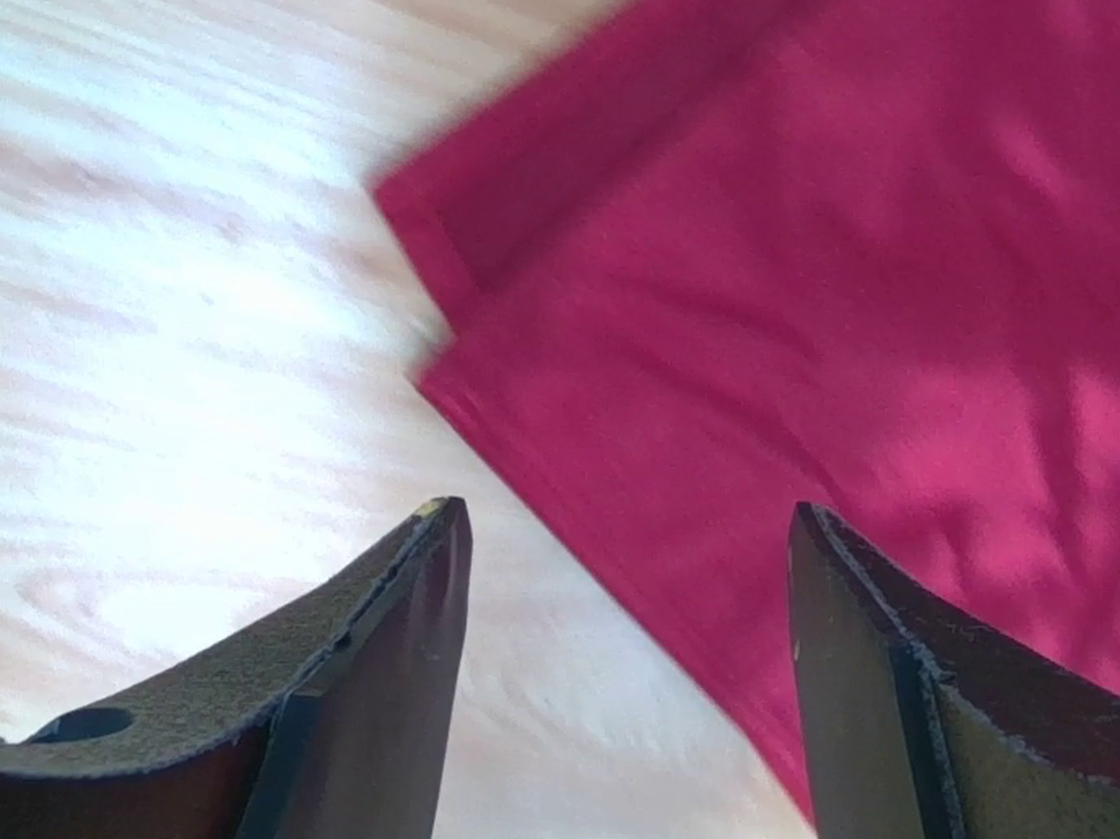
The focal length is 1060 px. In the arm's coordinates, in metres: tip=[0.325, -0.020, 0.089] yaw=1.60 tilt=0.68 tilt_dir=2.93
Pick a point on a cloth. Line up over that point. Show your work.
Cloth: pixel (1062, 226)
Where the gripper would land: (559, 406)
Gap right in the image ≈ 0.113 m
Gap up in the image ≈ 0.039 m
Image right, in the arm's axes = (cos(yaw), sin(yaw)) = (cos(1.60), sin(1.60)) = (-0.029, 1.000)
Image up, in the arm's axes = (-sin(yaw), cos(yaw)) = (-1.000, -0.029)
Move = gap right × image right + gap up × image up = 0.113 × (-0.029, 1.000) + 0.039 × (-1.000, -0.029) = (-0.042, 0.112) m
Goal = tip + move = (0.325, -0.020) + (-0.042, 0.112) = (0.283, 0.092) m
Distance to move = √((-0.042)² + 0.112²) = 0.120 m
Lined up before moving (within 0.02 m)? 0.120 ≥ 0.02, so no
